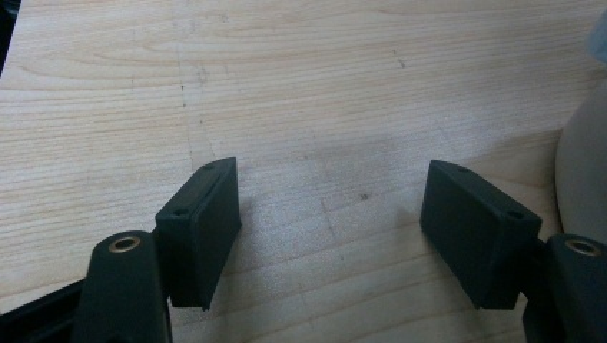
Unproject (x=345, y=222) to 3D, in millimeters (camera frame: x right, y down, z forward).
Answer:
(16, 19, 114)

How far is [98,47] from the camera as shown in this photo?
0.156 m

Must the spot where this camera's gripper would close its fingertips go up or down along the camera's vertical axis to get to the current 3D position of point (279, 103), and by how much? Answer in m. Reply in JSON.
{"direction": "up", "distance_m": 0.037}

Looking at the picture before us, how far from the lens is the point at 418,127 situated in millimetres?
133

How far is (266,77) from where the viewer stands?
0.146 m

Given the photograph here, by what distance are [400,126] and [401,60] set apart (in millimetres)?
39

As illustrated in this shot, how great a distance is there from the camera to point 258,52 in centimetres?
15.4

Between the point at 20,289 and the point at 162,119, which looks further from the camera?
the point at 162,119

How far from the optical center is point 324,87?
0.143m

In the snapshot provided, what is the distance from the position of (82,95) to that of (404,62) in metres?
0.152

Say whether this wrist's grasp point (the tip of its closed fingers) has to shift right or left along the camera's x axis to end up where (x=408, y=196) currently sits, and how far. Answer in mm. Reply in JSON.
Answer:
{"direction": "right", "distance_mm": 30}

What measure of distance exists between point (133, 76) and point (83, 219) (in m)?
0.071

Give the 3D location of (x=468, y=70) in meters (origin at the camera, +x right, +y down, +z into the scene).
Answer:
(0.080, -0.048, 0.147)

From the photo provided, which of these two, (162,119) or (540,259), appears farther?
(162,119)

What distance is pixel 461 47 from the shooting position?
0.154m

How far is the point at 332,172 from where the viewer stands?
12.3 centimetres

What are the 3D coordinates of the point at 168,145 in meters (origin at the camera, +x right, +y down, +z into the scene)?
(-0.056, -0.011, 0.129)

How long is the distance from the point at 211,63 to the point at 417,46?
103 millimetres

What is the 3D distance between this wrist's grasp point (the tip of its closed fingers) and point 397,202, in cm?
2.7

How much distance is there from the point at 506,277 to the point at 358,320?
0.046 m

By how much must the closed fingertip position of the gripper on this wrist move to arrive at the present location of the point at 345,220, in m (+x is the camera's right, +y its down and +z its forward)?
(0.005, 0.012, 0.002)

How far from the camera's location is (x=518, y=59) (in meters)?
0.151

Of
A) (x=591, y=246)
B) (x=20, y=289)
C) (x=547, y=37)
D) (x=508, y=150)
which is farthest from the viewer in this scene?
(x=547, y=37)

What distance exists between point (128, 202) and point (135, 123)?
3.7 centimetres

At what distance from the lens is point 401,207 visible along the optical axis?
0.117 metres

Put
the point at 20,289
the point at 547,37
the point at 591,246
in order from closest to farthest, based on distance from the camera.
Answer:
1. the point at 591,246
2. the point at 20,289
3. the point at 547,37

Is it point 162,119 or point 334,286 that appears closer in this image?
point 334,286
